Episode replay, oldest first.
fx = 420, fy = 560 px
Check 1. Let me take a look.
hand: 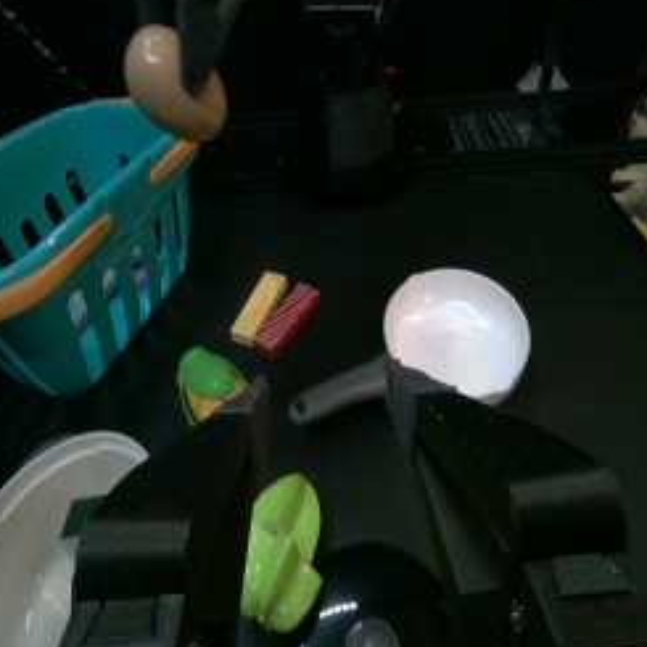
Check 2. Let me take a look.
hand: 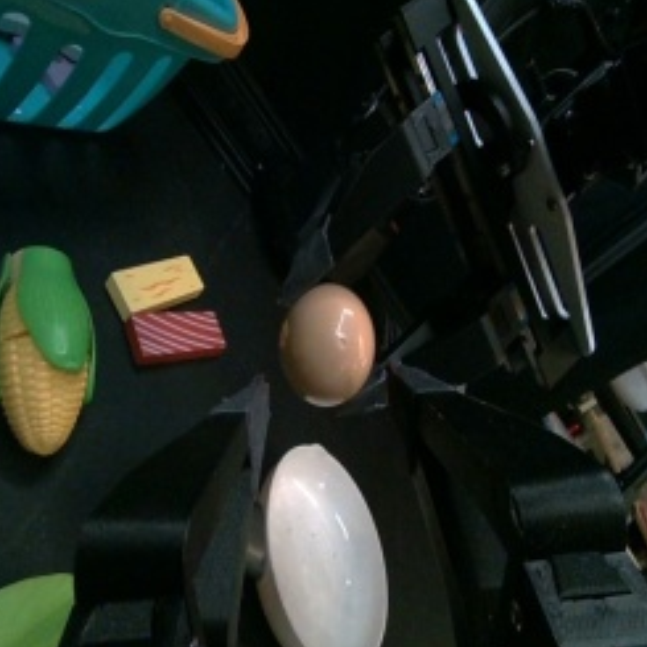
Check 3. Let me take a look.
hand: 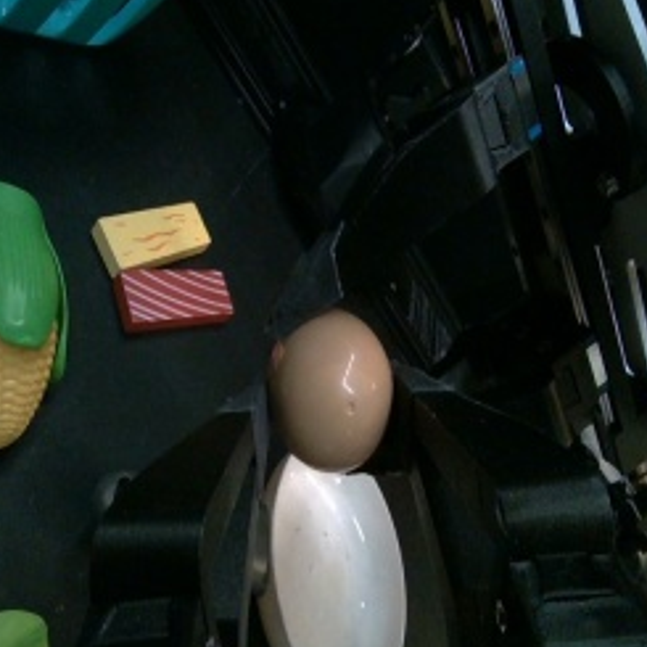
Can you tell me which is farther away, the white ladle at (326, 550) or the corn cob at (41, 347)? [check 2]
white ladle
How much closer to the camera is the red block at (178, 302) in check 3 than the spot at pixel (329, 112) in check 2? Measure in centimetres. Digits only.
35.2
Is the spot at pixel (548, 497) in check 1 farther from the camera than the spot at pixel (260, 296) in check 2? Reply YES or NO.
NO
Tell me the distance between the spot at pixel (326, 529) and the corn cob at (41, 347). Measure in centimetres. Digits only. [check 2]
22.4
